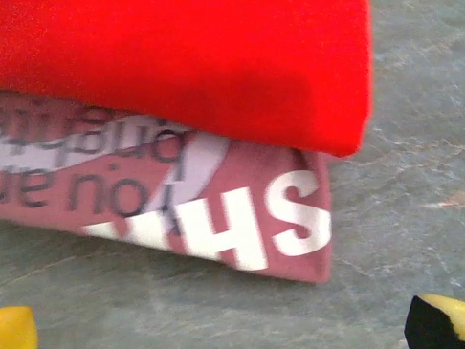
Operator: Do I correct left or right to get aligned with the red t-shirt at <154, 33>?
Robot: I'd say left.
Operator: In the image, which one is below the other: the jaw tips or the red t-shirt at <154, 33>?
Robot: The jaw tips appear below the red t-shirt at <154, 33> in the image.
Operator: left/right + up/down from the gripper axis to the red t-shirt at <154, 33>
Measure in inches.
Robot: It's 0.8 in left and 2.4 in up in the gripper's frame.
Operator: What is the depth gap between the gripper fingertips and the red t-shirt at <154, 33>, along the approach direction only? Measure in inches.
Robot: It's 1.9 in.
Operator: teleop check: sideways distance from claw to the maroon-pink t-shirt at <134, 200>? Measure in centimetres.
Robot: Approximately 3.0 cm left.
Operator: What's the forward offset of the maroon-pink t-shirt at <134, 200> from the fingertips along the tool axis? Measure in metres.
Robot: Still 0.046 m.
